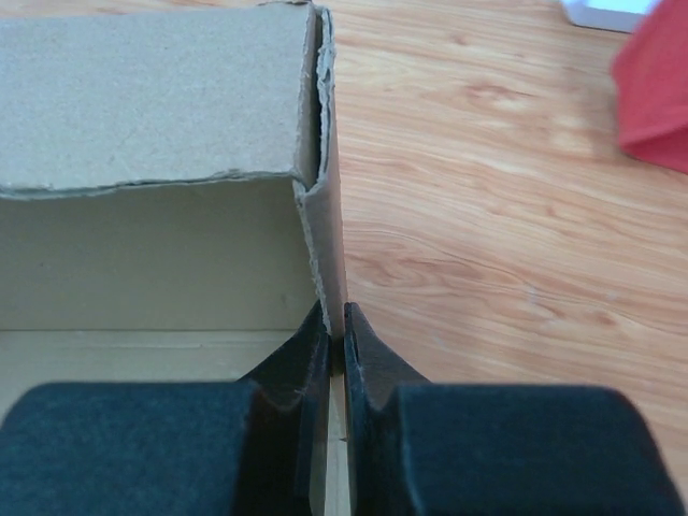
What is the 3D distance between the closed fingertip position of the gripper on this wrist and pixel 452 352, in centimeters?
13.7

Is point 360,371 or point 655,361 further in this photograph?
point 655,361

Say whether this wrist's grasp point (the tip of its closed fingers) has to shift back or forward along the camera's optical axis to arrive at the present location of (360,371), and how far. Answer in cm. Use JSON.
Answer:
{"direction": "back", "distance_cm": 6.3}

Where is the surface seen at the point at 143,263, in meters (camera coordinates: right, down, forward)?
(-0.092, 0.004, 0.194)

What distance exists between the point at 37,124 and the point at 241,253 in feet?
0.33

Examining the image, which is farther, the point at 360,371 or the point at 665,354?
the point at 665,354

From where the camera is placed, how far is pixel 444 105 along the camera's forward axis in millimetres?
353

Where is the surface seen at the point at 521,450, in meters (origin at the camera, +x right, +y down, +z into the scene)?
(0.013, 0.015, 0.031)

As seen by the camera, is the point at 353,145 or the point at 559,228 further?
the point at 353,145

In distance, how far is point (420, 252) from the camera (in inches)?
11.41

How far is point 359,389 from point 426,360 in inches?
7.45

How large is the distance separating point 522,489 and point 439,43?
0.43m

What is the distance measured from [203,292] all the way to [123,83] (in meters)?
0.14

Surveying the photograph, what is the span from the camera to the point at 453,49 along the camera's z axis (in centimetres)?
38.6

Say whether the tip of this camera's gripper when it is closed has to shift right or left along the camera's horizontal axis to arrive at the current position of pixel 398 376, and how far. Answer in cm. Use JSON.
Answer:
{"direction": "right", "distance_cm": 1.8}

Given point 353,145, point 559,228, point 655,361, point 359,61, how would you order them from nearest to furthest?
point 655,361
point 559,228
point 353,145
point 359,61

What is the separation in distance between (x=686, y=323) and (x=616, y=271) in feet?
0.16

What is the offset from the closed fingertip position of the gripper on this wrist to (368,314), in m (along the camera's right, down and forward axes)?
(0.024, 0.018, 0.120)

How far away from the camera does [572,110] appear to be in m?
0.35

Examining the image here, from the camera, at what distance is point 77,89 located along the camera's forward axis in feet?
0.30

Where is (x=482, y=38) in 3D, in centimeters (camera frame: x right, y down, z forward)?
(13.4, -20.6, 39.3)

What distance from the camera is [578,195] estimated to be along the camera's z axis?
30.8 cm

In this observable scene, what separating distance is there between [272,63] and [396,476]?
0.08m

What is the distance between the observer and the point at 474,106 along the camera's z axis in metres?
0.35

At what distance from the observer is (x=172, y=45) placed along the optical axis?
9.8 centimetres

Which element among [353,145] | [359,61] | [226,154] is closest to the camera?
[226,154]

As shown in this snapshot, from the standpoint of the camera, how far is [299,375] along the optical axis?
0.08 meters
